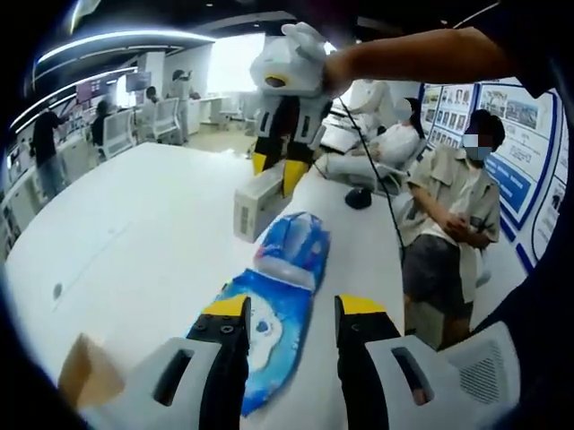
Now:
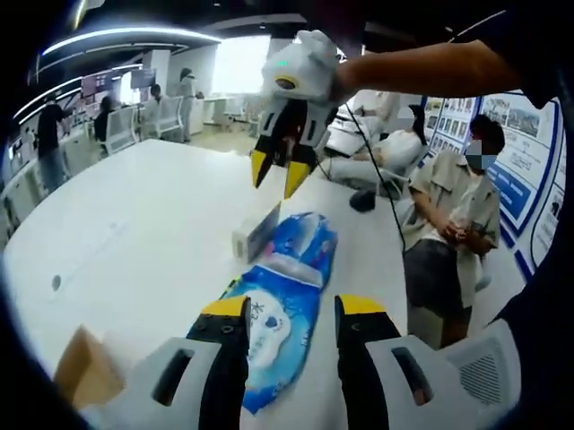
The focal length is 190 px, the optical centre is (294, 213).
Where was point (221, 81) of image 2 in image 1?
[216, 80]
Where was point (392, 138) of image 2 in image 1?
[389, 133]
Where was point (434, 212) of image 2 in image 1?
[434, 207]
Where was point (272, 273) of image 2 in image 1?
[263, 277]
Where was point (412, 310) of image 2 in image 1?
[411, 307]
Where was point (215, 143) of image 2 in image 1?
[213, 143]
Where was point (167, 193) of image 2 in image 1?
[161, 198]
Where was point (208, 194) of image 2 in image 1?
[202, 197]
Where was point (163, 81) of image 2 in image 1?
[159, 82]
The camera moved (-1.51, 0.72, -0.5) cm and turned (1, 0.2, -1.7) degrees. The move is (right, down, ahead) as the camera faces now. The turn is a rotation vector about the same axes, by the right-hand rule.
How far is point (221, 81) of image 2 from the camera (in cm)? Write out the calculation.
Match in image 1: (216, 80)
Lens distortion: too large to triangulate
Depth by eye: about 376.4 cm
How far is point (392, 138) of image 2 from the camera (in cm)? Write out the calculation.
Match in image 1: (389, 133)
Lens distortion: too large to triangulate
Depth by eye: about 142.4 cm
